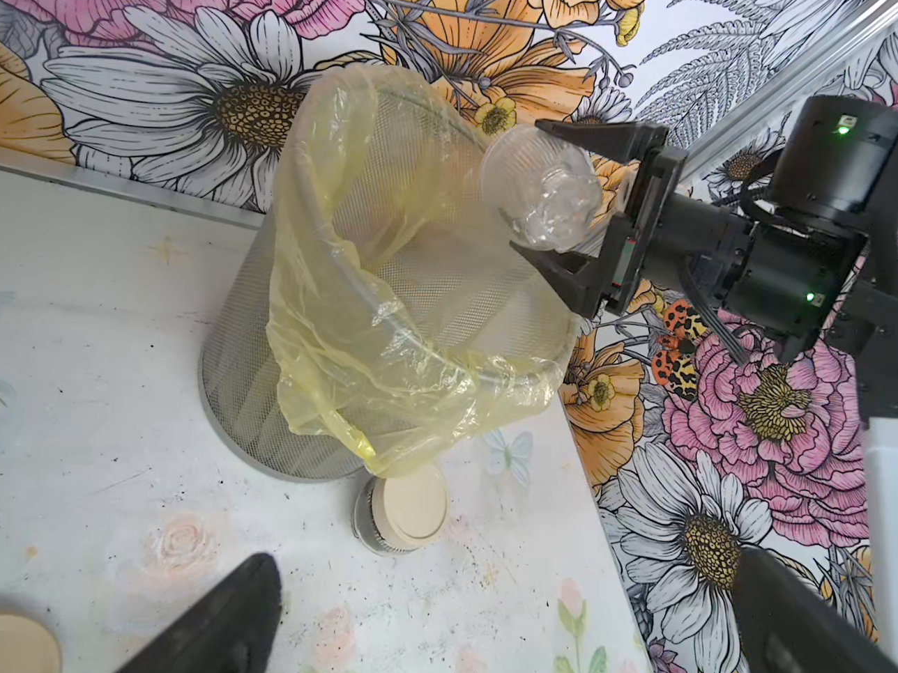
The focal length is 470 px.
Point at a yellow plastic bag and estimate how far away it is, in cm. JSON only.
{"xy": [367, 316], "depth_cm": 25.3}
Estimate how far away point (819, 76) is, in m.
0.672
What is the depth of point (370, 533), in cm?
43.8
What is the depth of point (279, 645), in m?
0.383
